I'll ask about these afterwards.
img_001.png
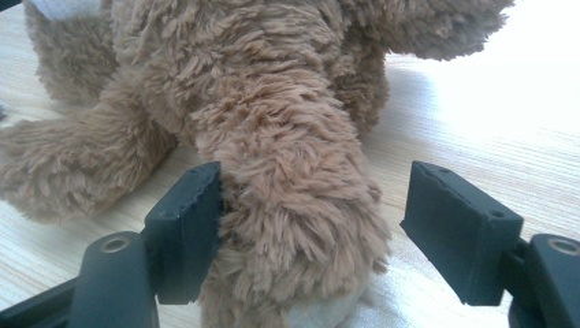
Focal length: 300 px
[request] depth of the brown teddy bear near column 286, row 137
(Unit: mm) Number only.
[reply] 108
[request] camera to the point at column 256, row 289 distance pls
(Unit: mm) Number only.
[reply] 92
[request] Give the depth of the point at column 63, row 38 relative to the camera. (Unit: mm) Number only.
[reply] 187
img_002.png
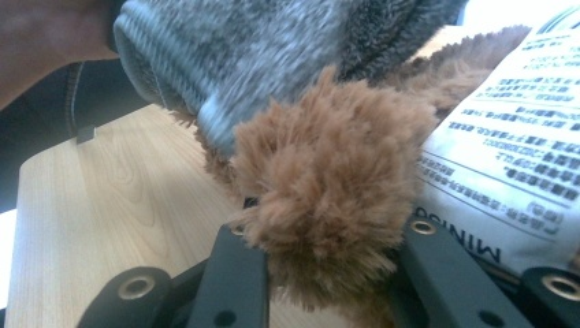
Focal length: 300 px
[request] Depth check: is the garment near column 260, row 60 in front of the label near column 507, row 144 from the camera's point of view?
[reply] nope
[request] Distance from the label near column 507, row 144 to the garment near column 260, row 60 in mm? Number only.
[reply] 87
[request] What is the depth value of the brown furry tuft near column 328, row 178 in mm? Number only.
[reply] 69
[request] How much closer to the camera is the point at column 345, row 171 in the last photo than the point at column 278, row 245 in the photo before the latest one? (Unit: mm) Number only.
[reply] 22
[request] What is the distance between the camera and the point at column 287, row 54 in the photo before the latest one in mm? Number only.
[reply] 121
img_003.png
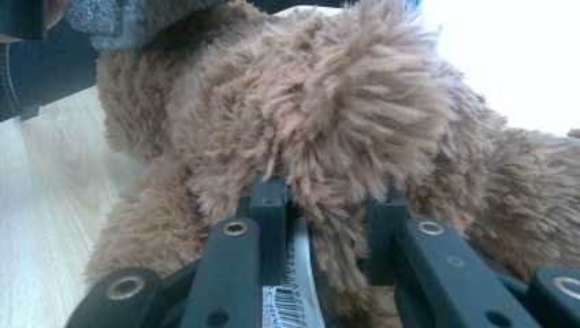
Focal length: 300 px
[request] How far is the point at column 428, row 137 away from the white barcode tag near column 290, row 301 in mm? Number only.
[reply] 58
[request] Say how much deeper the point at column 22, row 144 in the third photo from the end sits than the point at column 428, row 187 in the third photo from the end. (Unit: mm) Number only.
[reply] 51
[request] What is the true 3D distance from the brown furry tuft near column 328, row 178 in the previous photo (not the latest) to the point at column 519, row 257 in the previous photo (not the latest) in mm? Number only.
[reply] 44
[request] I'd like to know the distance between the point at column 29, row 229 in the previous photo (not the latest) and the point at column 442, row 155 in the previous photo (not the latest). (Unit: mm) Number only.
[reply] 324
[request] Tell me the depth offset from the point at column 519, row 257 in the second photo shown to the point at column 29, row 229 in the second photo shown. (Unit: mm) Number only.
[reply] 191
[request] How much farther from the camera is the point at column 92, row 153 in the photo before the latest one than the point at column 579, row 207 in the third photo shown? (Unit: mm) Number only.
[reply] 253
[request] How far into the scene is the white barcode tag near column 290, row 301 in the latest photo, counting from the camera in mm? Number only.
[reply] 80
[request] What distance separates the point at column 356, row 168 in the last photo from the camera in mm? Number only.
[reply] 81
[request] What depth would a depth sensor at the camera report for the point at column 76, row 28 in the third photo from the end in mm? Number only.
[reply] 184
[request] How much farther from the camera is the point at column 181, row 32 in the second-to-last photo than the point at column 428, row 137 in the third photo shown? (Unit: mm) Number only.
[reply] 40
